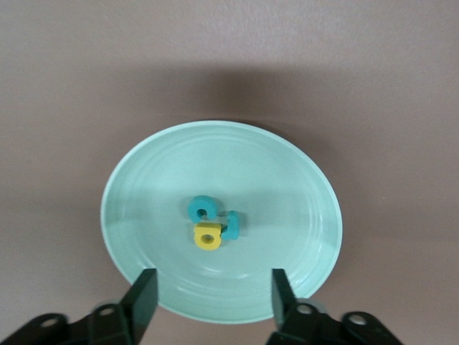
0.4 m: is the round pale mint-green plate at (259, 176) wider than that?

nope

